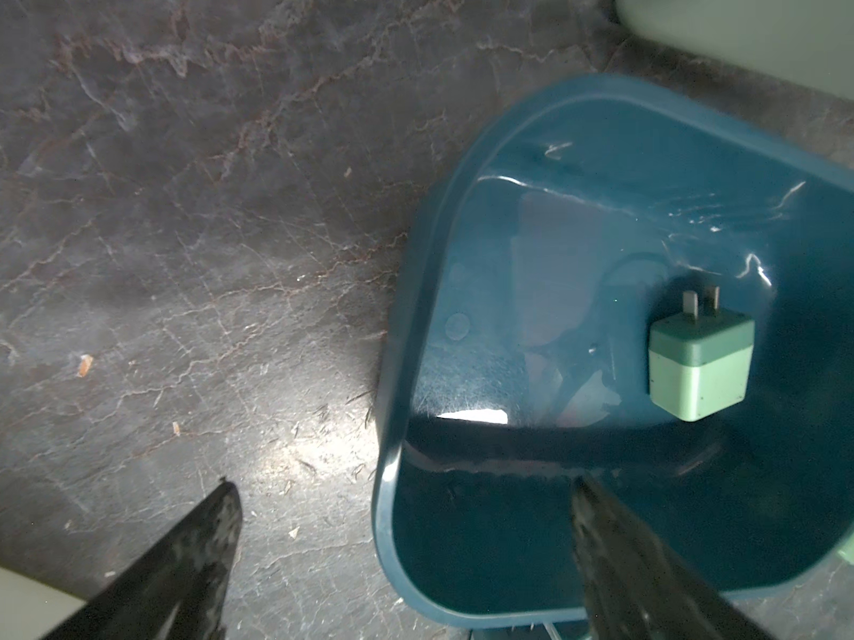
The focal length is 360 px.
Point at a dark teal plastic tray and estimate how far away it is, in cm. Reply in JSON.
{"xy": [615, 198], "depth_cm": 16.6}
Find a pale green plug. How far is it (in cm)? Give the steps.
Position in the image: (701, 343)
Edge pixels: (695, 420), (704, 309)
Apparent size = sqrt((704 - 695)^2 + (420 - 309)^2) = 111 px
True size: about 5.4 cm
Distance from the camera = focal length * true size / apparent size = 360 * 5.4 / 111 = 17.5 cm
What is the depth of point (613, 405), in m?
0.200
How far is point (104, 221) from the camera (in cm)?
12.5
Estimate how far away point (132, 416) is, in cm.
14.1
